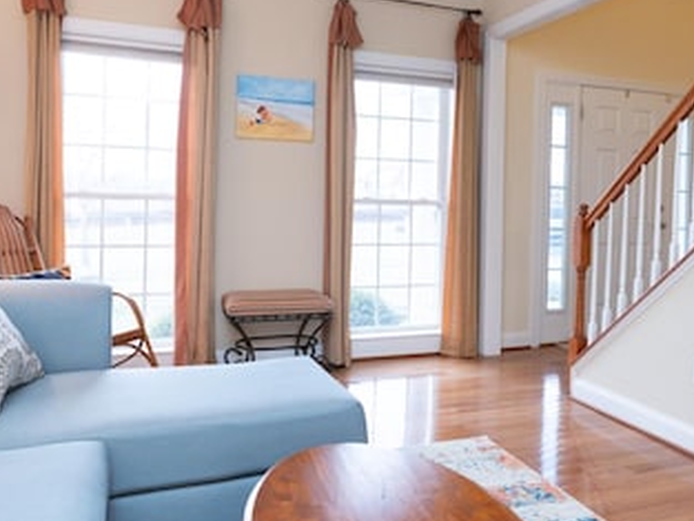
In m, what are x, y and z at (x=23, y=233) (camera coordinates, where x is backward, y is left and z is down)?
(-3.61, 1.77, -0.17)

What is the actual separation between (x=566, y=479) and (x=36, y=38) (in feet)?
11.7

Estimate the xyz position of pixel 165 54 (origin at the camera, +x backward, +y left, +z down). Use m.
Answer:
(-3.89, 1.12, -1.30)

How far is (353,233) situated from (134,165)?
4.93ft

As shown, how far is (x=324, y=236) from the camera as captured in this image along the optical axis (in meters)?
4.23

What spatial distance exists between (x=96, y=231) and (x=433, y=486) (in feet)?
10.3

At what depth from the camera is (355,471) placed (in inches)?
60.8

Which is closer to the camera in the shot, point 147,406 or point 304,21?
point 147,406

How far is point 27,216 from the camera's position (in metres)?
3.67

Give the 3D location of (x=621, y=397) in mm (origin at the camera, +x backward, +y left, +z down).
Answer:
(-3197, -1445, 709)

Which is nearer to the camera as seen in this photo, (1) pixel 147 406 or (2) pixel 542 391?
(1) pixel 147 406

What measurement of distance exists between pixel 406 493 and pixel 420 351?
319 centimetres

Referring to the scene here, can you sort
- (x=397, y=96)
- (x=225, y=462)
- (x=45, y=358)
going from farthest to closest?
1. (x=397, y=96)
2. (x=45, y=358)
3. (x=225, y=462)

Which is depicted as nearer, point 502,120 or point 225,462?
point 225,462

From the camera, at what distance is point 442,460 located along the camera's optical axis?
106 inches

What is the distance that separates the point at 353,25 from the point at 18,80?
204 centimetres

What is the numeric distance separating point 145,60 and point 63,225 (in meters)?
1.12

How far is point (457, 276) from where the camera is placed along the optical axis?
14.6 ft

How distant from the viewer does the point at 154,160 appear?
4.04 metres

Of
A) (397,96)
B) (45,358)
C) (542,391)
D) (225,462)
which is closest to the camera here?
(225,462)

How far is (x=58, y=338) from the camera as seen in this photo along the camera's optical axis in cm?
233

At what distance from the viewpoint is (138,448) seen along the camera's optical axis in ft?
5.77

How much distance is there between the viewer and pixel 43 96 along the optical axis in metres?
3.62
